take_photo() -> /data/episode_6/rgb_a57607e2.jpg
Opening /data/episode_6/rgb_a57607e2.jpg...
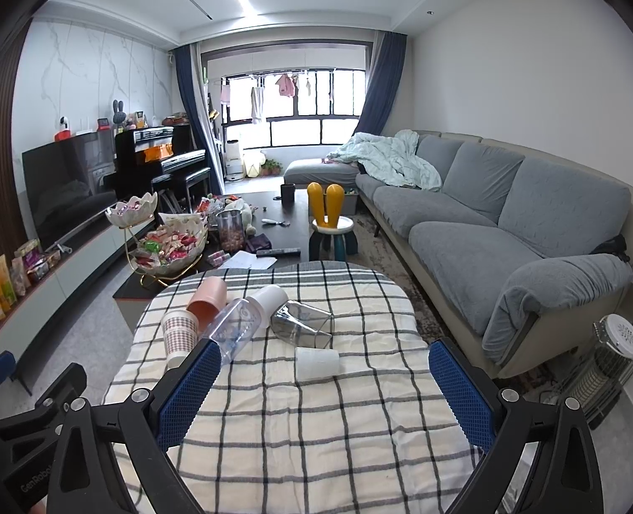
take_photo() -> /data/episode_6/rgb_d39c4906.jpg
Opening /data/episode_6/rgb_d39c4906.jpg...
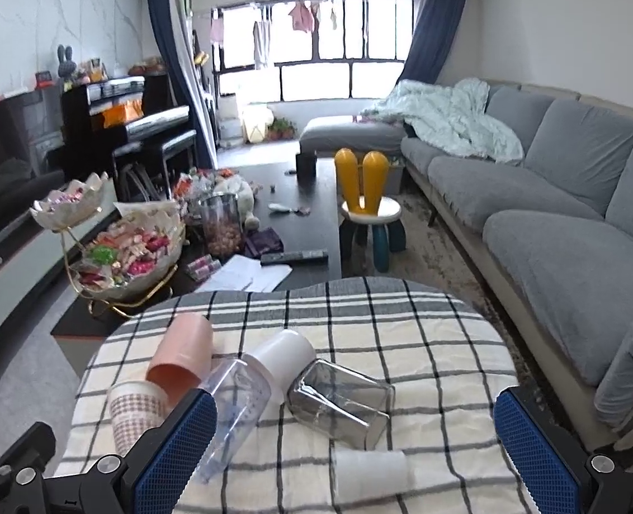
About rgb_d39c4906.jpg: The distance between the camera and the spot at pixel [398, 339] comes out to 0.43 m.
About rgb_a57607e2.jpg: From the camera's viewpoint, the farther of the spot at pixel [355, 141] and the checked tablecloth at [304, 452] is the spot at pixel [355, 141].
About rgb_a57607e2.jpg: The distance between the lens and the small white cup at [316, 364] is 0.35 m.
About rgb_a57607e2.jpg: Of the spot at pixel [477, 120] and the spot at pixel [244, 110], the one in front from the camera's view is the spot at pixel [477, 120].
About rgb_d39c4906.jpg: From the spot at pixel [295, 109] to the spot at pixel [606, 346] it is 4.55 m.
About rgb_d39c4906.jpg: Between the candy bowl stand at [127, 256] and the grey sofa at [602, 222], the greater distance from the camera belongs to the grey sofa.
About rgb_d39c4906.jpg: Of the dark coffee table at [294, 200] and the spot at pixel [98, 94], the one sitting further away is the spot at pixel [98, 94].
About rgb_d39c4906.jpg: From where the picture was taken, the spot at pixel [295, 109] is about 4.39 m away.
